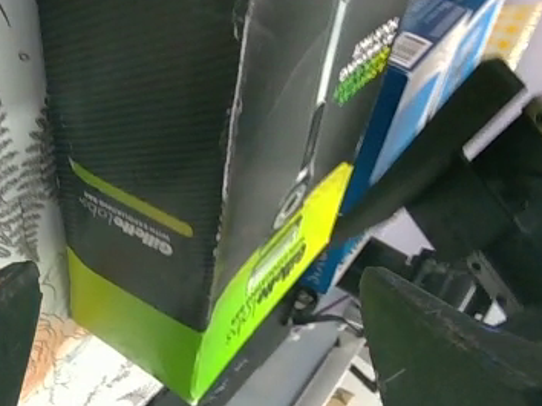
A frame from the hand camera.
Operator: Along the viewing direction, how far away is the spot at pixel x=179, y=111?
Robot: about 12.1 centimetres
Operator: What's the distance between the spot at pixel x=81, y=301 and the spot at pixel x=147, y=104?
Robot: about 9.4 centimetres
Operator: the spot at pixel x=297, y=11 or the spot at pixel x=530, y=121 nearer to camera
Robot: the spot at pixel x=297, y=11
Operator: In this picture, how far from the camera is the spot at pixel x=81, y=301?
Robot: about 19.3 centimetres
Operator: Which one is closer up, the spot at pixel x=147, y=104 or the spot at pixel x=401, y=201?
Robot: the spot at pixel x=147, y=104
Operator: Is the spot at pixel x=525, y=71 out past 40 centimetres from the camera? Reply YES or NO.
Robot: YES
